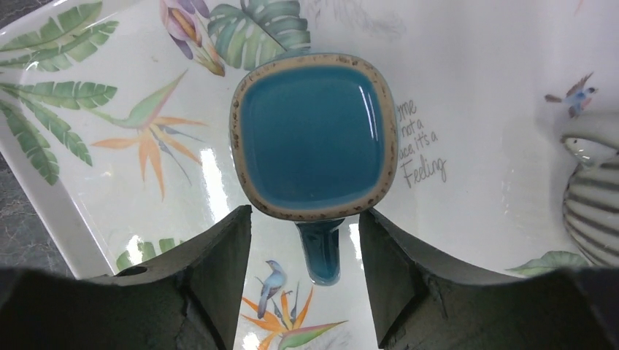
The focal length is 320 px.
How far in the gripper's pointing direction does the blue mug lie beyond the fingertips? 0.8 centimeters.
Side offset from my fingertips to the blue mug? Right by 0.4 centimeters.
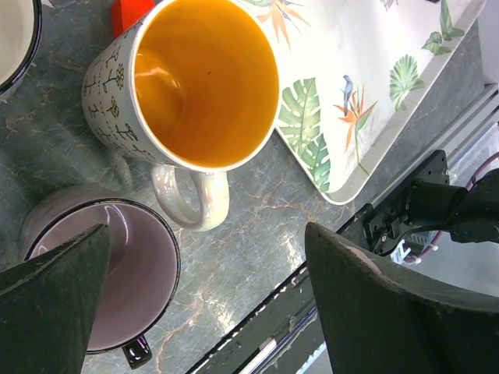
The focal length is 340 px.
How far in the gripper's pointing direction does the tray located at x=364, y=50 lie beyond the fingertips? 28.4 centimeters.
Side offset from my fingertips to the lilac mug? Left by 6.4 centimeters.
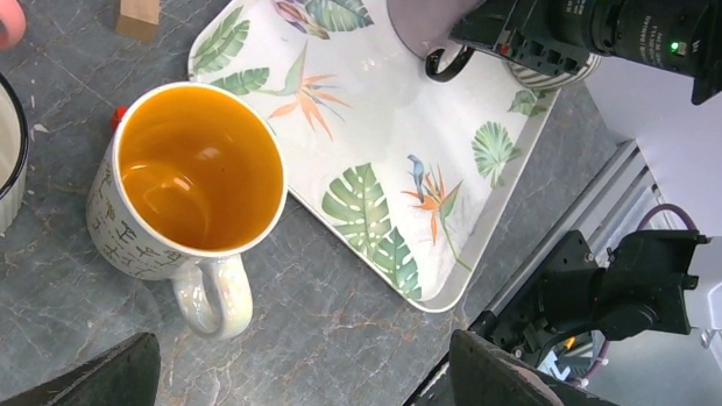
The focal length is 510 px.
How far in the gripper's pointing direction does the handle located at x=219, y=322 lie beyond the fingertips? 7.0 centimeters.
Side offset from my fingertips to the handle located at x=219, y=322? Left by 4.4 centimeters.
